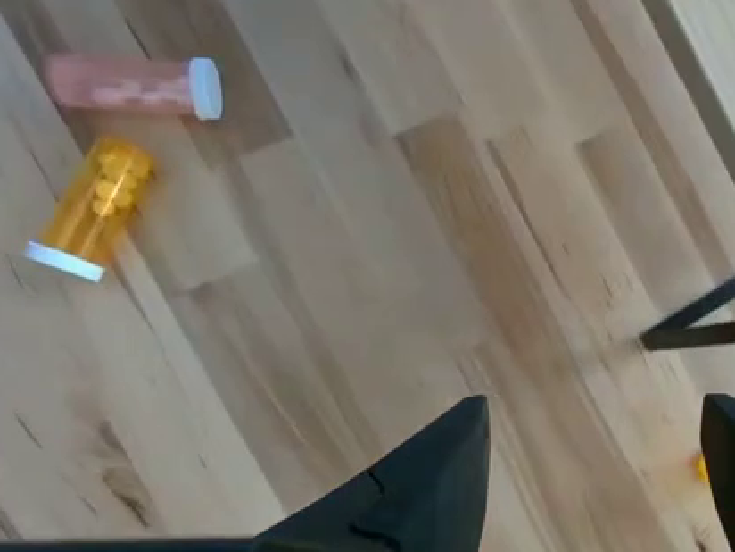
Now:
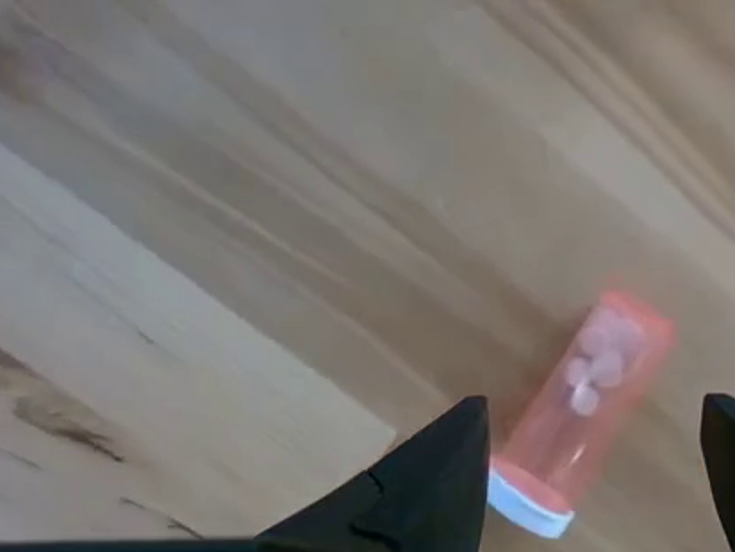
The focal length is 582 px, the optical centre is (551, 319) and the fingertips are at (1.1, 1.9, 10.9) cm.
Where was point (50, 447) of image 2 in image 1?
[112, 505]
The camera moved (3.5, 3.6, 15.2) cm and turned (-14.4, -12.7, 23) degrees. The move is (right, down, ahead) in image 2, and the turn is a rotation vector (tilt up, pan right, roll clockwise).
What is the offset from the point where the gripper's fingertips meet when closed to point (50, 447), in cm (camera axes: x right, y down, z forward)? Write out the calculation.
Match in image 1: (112, 505)
Lens distortion: small
Without the rotation = (112, 505) rotated by (14.4, 12.7, -23) degrees = (366, 449)
Parallax in x = 366 - 50 = 316 px
Pixels from centre = 366 - 551 = -185 px
Depth = (focal length · move right - pixels from centre · move ahead) / parallax = (582 · 3.5 - (-185) · 15.2) / 316 = (2037 - (-2812)) / 316 = 4849 / 316 = 15.3 cm
Right of the camera ≈ -13.4 cm
Down from the camera ≈ 3.4 cm
From the fingertips = (right, down, depth) - fingertips = (-13.4, 3.4, 15.3) - (1.1, 1.9, 10.9) = (-14.5, 1.5, 4.4) cm
Between the fingers? no
